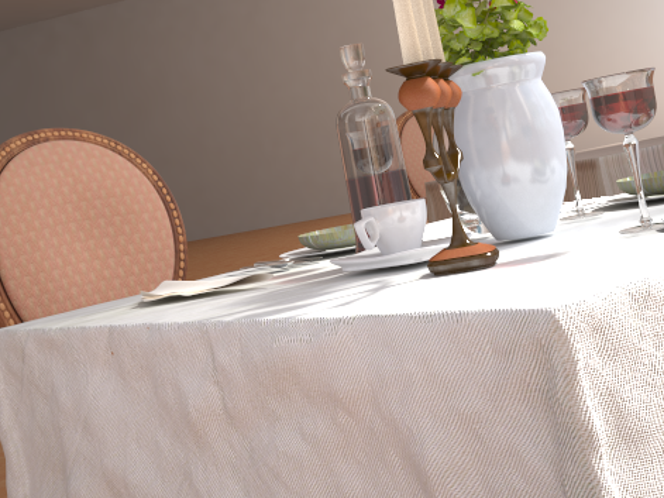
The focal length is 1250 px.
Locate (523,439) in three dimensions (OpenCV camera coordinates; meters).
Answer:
(0.12, 0.12, 0.80)

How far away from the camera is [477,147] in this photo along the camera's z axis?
121cm

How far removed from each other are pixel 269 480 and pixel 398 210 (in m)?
0.30

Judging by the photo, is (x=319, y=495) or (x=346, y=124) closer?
(x=319, y=495)

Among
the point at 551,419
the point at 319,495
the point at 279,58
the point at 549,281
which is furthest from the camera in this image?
the point at 279,58

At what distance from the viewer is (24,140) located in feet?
6.45

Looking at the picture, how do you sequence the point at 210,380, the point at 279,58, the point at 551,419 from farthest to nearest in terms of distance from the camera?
the point at 279,58, the point at 210,380, the point at 551,419

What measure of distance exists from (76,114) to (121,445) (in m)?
19.5

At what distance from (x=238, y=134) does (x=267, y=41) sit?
4.98 ft

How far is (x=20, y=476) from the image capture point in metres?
1.33

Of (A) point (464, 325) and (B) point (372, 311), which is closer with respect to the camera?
(A) point (464, 325)

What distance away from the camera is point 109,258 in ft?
6.48

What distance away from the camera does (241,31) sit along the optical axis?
63.3ft

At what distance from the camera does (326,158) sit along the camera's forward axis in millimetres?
19200

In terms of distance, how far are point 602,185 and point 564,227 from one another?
195cm

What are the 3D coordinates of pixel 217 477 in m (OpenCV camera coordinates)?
(-0.10, 0.19, 1.06)

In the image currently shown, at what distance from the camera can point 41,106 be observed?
20.3 meters

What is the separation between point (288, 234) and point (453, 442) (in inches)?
600

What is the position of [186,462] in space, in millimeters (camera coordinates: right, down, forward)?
(-126, 184, 1089)

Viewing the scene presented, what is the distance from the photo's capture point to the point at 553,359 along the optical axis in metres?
0.77

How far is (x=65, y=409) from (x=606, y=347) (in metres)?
0.62

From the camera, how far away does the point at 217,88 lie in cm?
1950

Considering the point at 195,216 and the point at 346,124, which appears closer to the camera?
the point at 346,124
